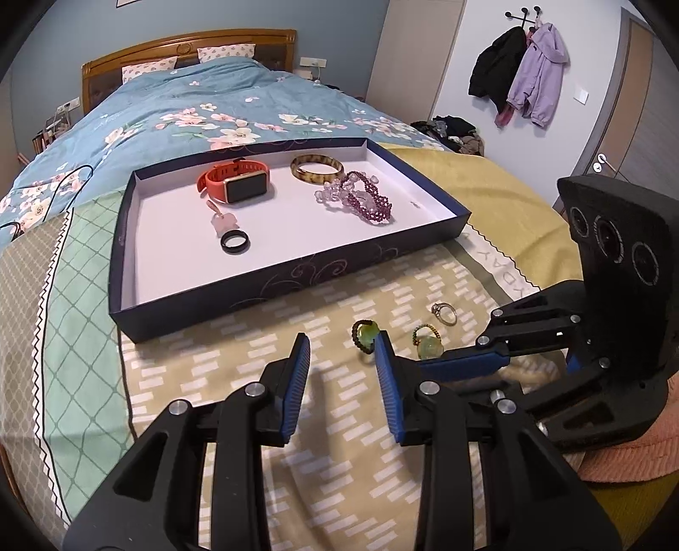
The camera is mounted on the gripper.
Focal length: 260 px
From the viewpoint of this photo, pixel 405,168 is 0.288 m away.
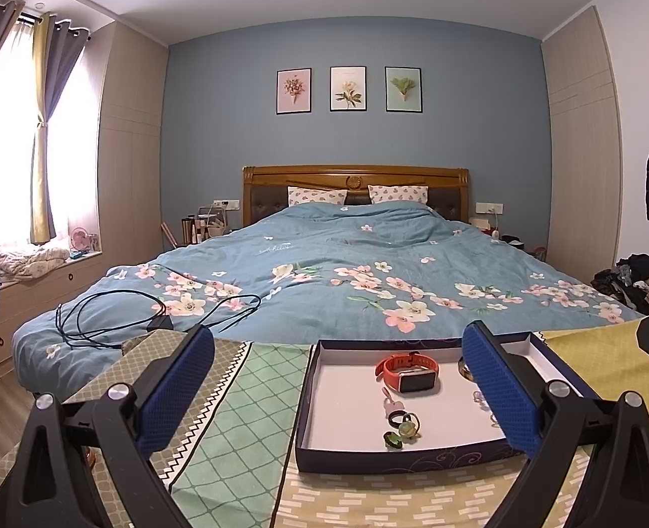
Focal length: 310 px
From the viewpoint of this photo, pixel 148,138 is 2.318 m away.
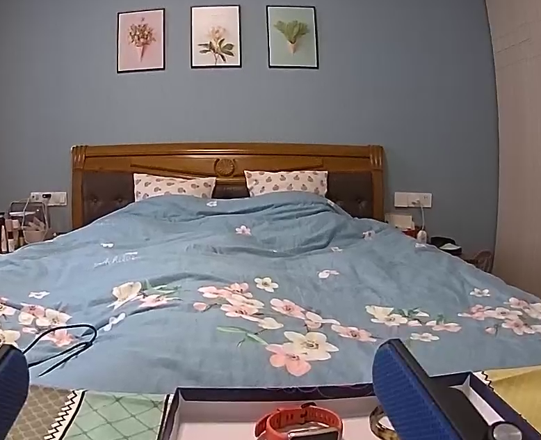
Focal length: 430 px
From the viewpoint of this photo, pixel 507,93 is 2.356 m away.
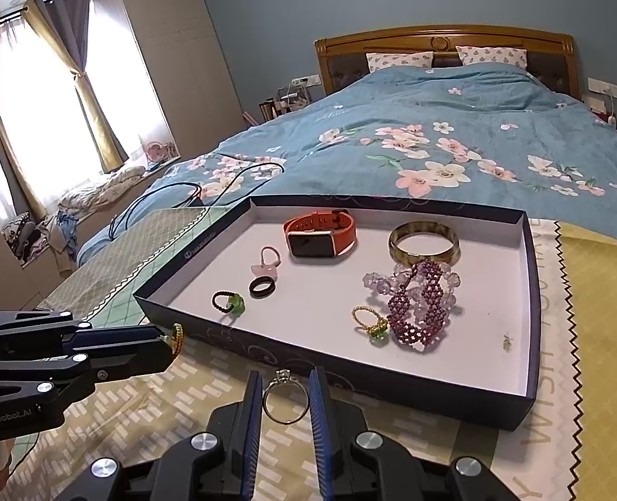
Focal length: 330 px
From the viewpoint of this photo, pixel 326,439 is 0.075 m away.
